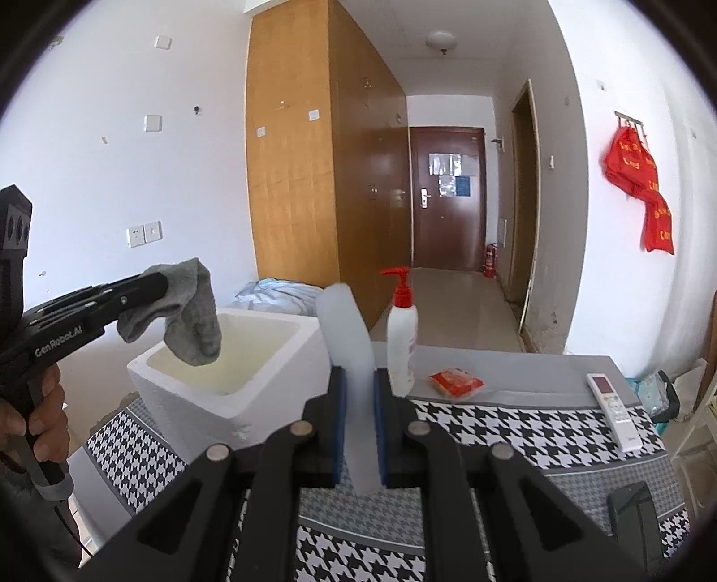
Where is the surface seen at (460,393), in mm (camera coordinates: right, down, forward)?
(151, 133, 378)

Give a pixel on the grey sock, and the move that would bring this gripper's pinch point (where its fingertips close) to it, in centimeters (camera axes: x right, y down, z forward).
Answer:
[193, 313], offset (-13.0, -3.0, 5.7)

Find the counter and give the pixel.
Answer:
[515,430]

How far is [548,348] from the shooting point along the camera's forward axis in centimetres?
134.9

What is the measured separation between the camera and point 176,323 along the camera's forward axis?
7.08 inches

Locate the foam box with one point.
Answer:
(233, 384)

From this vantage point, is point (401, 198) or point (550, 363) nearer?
point (550, 363)

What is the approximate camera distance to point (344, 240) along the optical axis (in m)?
1.536

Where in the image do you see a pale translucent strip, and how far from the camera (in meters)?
[352,358], 0.125 meters

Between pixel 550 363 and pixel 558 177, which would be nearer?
pixel 550 363

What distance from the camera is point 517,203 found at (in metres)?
2.172

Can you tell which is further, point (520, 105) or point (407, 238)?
point (407, 238)

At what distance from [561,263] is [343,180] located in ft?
4.348

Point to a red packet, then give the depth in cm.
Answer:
(456, 382), 39.5 cm

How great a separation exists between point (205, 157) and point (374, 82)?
154.9 cm

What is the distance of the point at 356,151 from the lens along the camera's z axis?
5.116ft

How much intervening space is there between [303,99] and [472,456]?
1.650 m

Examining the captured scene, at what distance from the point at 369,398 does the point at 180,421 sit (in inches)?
8.12

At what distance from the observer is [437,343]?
1.967 meters

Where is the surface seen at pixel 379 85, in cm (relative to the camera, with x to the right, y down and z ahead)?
(18.7, -196.2, 187.8)

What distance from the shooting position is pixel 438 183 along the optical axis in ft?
10.956

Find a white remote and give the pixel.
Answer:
(614, 410)

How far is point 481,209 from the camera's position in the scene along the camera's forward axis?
3277 mm
